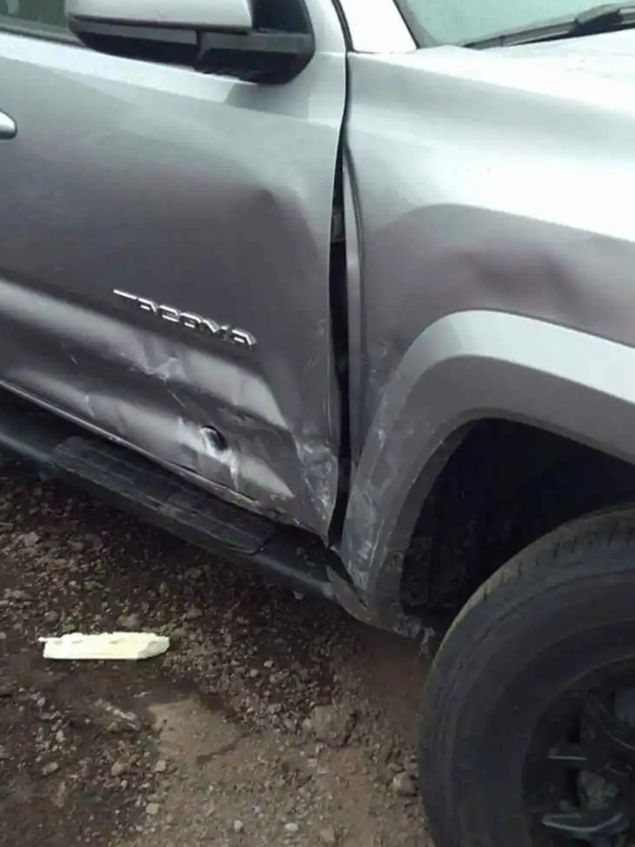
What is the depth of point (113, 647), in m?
3.008
